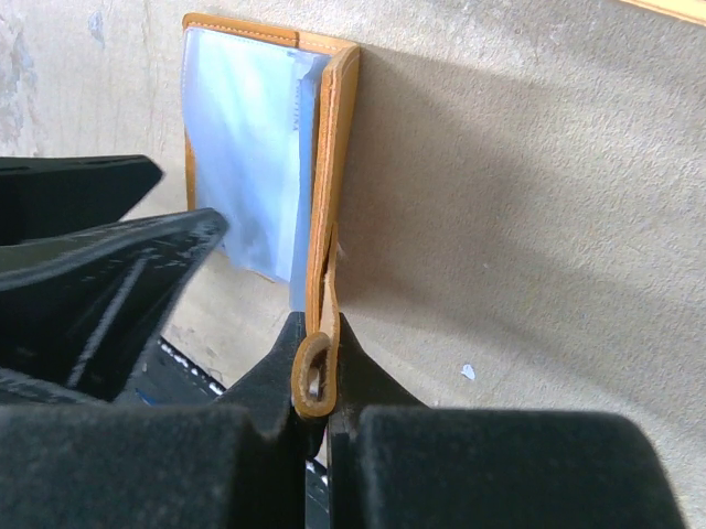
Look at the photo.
Q: Between point (704, 259) and point (318, 139), how far is it?
[1] 0.112 meters
[2] 0.184 meters
[3] 0.069 meters
A: [1] 0.112 meters
Q: Depth of point (704, 259) from the viewer?
[1] 0.224 meters
[2] 0.429 meters
[3] 0.117 meters
A: [3] 0.117 meters
Q: What distance is point (451, 65) from the camera at?
[1] 0.263 meters
[2] 0.139 meters
[3] 0.496 meters
A: [2] 0.139 meters
